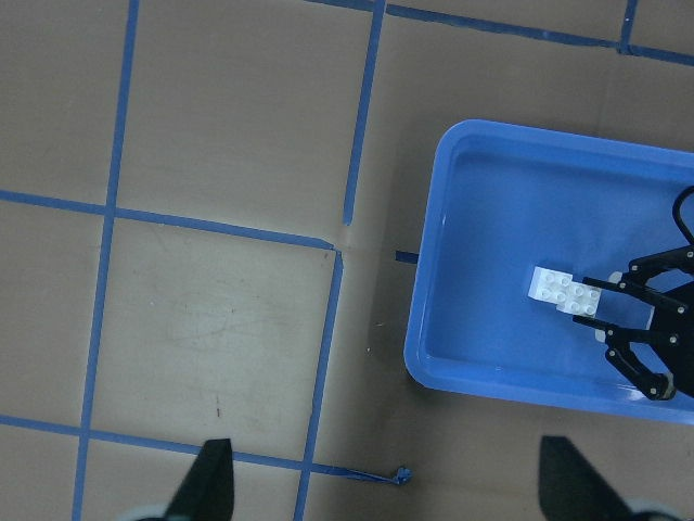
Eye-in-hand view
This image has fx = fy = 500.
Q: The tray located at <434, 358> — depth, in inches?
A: I'd say 20.6 inches.
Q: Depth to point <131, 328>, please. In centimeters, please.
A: Maybe 52.5 centimeters.
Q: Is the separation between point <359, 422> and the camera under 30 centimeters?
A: no
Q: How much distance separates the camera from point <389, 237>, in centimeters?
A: I'd say 51.6 centimeters.
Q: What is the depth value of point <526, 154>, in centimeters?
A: Close to 50.3 centimeters.
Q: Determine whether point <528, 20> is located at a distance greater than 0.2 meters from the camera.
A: yes
